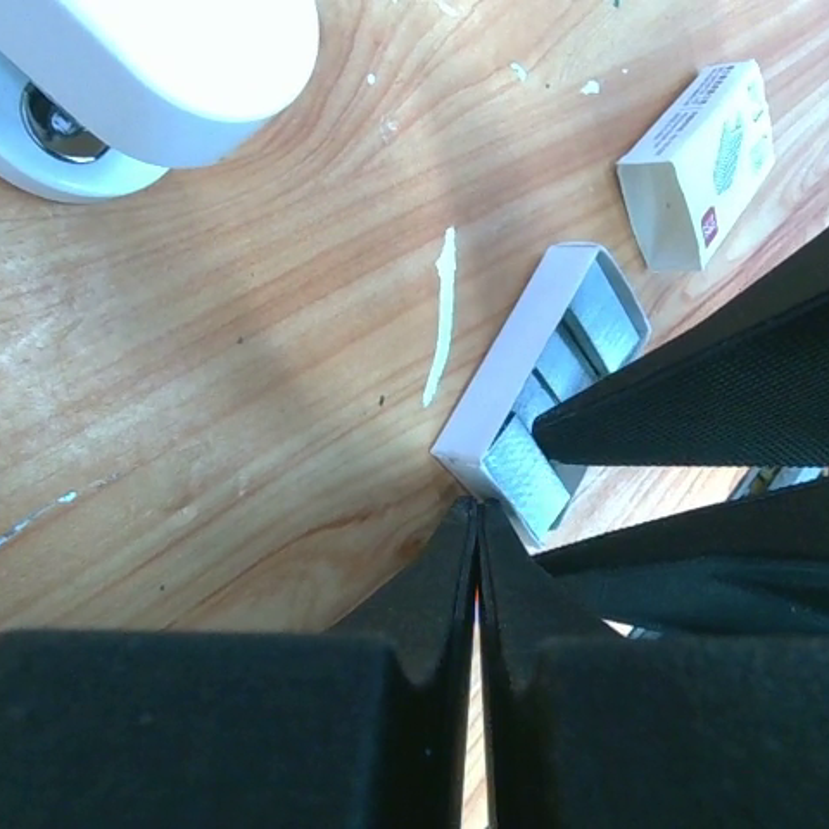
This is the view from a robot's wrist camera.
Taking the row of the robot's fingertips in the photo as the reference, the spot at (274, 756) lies below it.
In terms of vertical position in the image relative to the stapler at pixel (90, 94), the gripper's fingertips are further down.
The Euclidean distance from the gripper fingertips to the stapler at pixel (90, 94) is 4.0in.
